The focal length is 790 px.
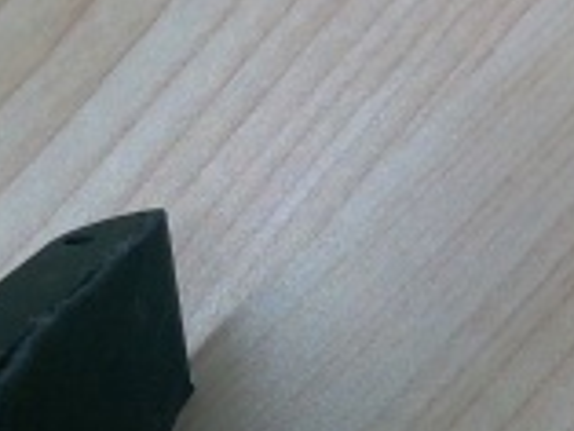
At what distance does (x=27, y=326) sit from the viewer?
7.0cm

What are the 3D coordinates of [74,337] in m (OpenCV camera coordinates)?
(-0.018, 0.011, 0.074)

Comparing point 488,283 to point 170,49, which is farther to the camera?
point 170,49

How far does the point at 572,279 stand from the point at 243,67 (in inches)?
2.30

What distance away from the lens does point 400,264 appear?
10.6 centimetres

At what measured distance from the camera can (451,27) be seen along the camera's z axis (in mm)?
122

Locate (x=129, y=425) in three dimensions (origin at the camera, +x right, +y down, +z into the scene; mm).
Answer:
(-15, 21, 83)

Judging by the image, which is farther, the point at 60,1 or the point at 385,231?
the point at 60,1

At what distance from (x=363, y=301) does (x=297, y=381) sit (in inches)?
0.53

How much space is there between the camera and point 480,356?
99mm

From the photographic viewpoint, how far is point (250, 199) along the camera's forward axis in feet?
0.377

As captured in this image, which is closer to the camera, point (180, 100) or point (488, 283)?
point (488, 283)

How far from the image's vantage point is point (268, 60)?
12.5cm

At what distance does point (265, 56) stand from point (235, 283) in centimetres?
3.7

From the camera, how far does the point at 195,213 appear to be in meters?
0.115

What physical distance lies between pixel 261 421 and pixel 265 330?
0.040 ft

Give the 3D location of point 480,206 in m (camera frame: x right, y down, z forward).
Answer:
(0.027, -0.001, 0.108)

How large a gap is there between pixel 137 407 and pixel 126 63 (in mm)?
62

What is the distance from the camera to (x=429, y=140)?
0.114 metres

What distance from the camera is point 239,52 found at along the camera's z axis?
0.414ft

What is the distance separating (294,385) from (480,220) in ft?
0.110
